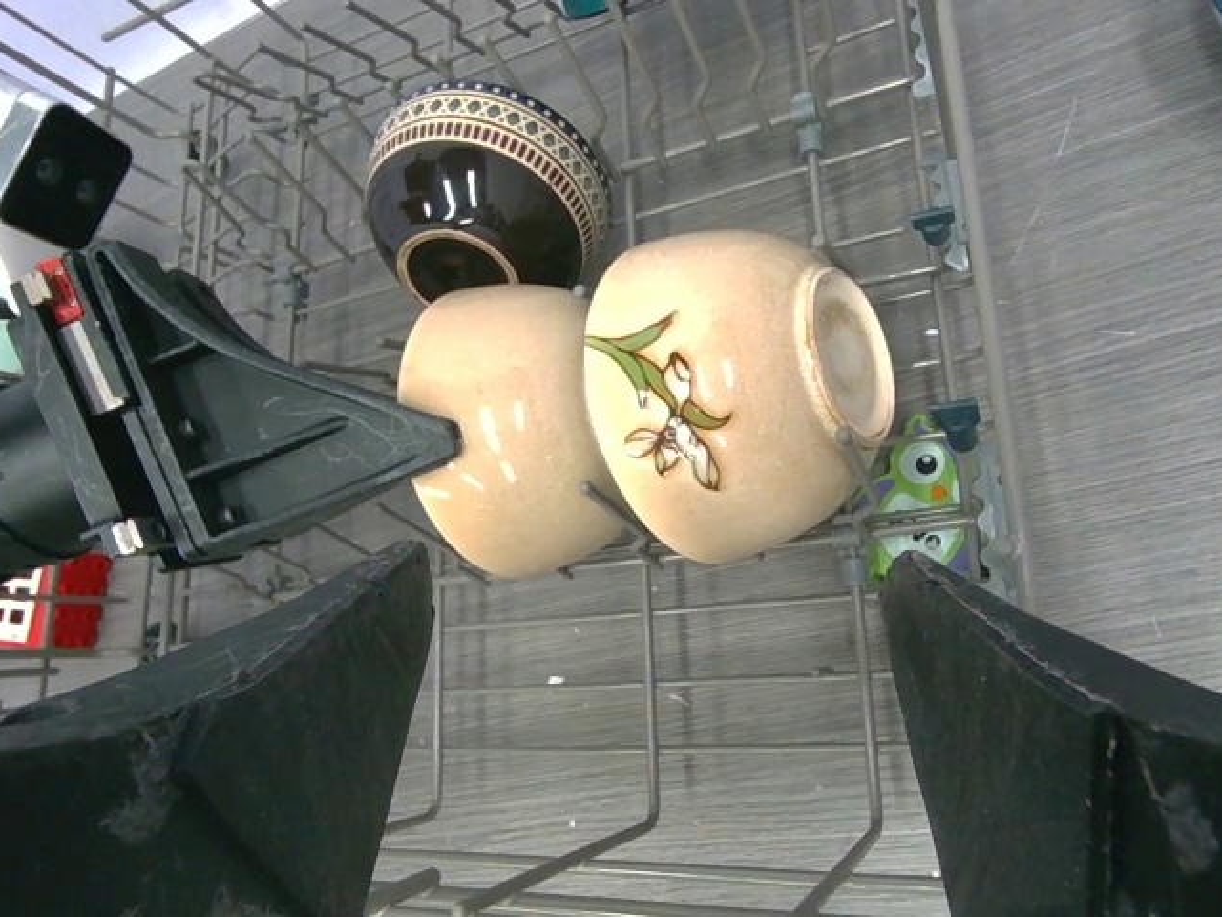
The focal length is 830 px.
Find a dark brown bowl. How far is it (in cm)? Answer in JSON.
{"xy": [487, 182], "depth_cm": 33.2}
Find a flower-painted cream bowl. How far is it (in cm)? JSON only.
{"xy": [713, 392], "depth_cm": 24.1}
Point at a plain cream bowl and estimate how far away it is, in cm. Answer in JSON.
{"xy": [512, 449], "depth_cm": 27.5}
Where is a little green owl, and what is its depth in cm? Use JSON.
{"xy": [919, 478], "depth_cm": 32.6}
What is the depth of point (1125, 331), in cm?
32.4
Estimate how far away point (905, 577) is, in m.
0.136
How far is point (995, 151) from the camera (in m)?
0.360
